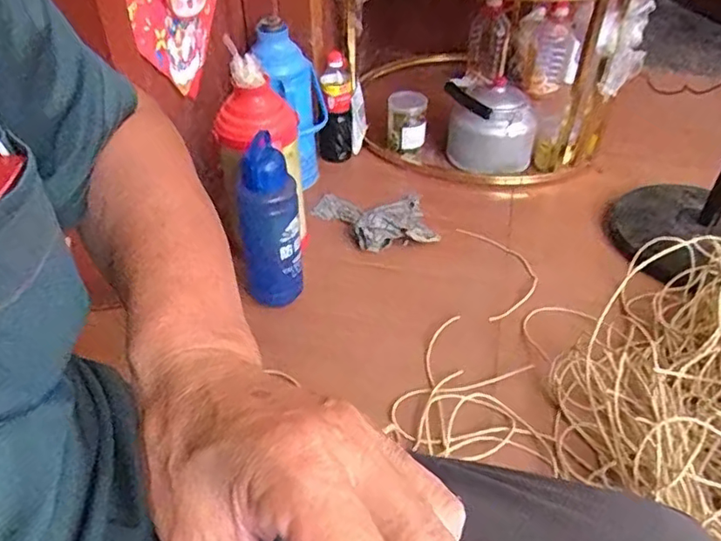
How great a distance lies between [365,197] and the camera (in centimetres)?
150.0

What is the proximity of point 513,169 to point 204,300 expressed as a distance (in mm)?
1193

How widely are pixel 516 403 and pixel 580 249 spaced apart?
45.7cm

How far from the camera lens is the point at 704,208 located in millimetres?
1187

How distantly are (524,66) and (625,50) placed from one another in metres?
0.481

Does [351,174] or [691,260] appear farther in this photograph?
[351,174]

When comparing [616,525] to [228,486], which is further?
[616,525]

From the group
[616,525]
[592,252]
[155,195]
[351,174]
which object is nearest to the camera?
[616,525]

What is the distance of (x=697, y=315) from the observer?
101.7 centimetres

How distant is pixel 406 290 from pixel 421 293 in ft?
0.102

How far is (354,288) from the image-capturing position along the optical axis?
115.3 cm

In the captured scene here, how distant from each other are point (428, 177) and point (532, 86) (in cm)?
58.7

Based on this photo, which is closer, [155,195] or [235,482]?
[235,482]

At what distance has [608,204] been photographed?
129.5 centimetres

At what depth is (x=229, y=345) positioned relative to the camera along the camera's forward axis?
0.272 metres

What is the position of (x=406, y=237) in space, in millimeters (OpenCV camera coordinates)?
(96, -68, 1209)

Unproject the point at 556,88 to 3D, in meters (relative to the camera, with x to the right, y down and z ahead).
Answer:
(0.553, -0.512, 1.641)

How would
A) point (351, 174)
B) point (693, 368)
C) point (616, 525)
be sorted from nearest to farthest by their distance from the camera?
point (616, 525), point (693, 368), point (351, 174)

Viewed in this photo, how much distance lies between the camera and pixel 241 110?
100.0cm

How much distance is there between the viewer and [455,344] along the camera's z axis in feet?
3.423

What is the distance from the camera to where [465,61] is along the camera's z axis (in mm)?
1747

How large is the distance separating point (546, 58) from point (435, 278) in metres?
0.842

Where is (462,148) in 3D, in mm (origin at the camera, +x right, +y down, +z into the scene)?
(247, -295, 1411)
